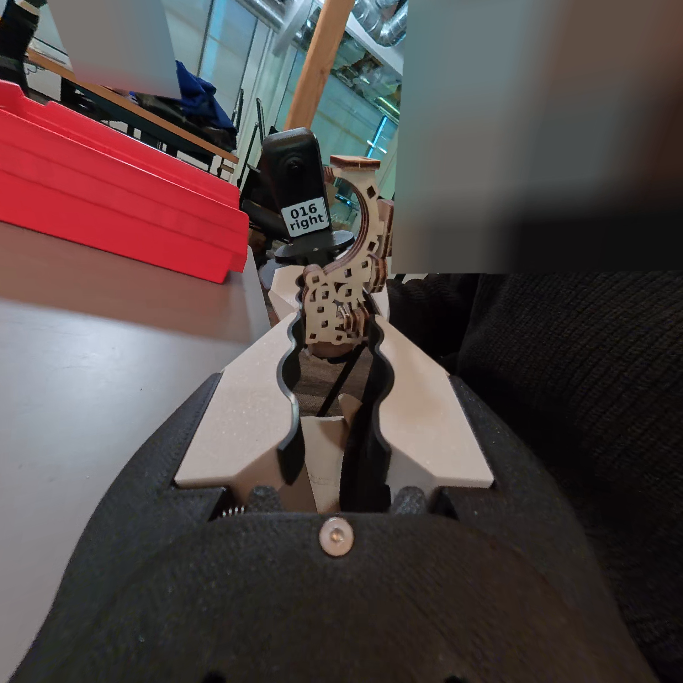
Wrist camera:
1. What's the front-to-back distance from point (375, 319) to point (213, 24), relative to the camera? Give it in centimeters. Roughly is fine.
459 cm
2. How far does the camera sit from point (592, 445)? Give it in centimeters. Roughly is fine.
18 cm
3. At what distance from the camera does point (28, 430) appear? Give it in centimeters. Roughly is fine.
15 cm
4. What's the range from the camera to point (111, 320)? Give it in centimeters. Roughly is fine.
24 cm
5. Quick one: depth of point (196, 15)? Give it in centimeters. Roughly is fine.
462 cm
